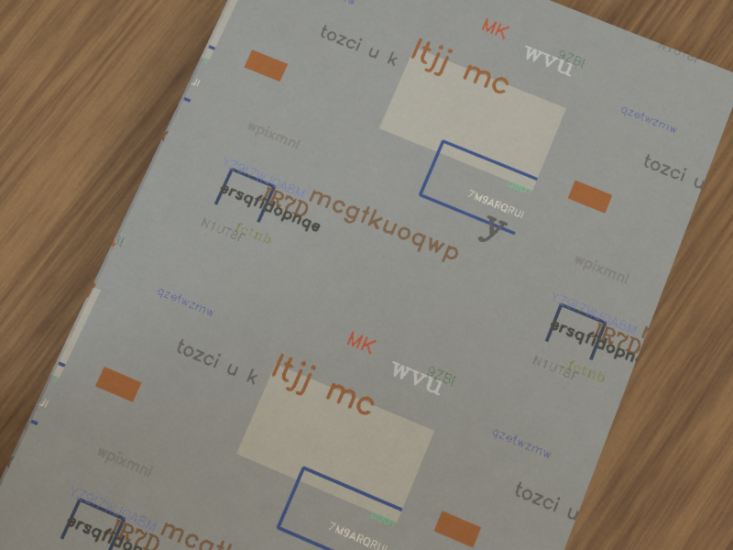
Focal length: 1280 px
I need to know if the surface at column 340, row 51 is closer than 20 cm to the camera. No.
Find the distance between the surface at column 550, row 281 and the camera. 33.1 cm.
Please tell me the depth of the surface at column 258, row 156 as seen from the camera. 33.7 cm.
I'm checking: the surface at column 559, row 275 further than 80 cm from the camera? No.
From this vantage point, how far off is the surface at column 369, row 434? 32.3 cm.
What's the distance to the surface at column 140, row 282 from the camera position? 33.0 cm.
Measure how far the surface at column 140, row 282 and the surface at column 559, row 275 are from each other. 10.8 cm.
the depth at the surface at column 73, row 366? 32.6 cm.
